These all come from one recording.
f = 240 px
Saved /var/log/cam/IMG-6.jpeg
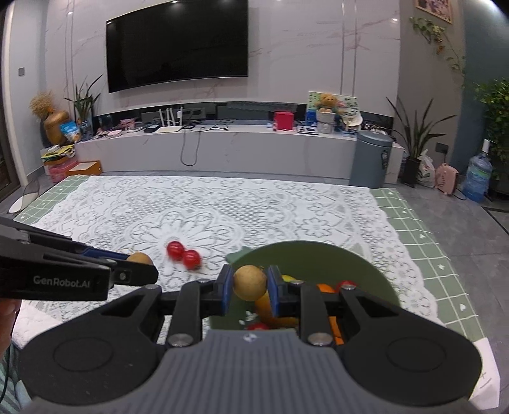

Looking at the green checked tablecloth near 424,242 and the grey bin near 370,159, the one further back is the grey bin.
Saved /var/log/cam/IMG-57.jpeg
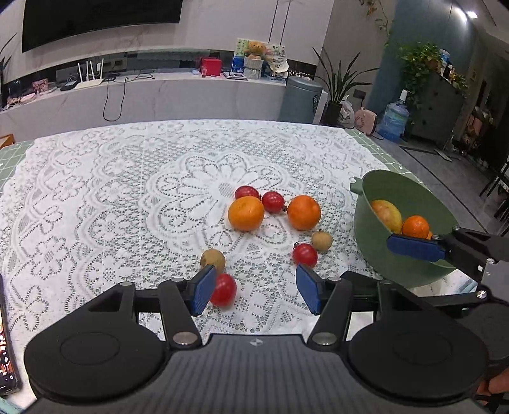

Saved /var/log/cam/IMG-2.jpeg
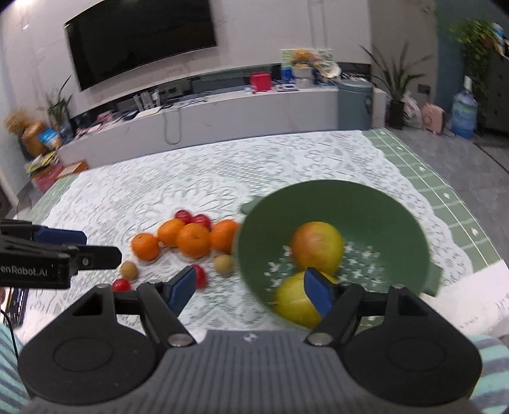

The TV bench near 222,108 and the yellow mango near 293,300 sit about 1.55 m from each other.
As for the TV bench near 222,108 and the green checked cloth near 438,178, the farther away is the TV bench.
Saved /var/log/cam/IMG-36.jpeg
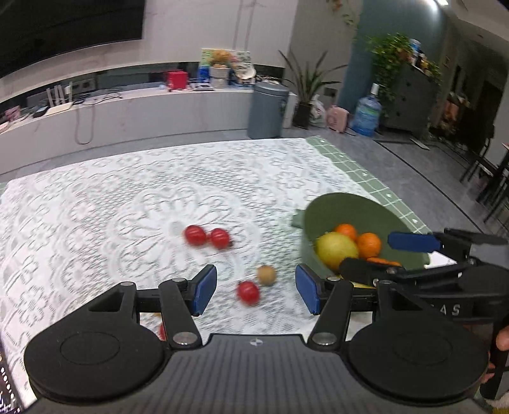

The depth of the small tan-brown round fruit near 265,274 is 0.31 m.
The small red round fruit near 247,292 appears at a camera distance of 0.28 m.
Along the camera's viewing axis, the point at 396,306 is 0.08 m out.
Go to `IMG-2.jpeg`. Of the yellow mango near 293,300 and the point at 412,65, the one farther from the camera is the point at 412,65.
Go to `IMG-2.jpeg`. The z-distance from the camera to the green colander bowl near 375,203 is 0.26 m.
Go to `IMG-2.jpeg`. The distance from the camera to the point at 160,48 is 1.32 m.
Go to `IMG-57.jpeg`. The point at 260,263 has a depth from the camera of 0.27 m.
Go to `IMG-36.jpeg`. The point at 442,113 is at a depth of 3.22 m.
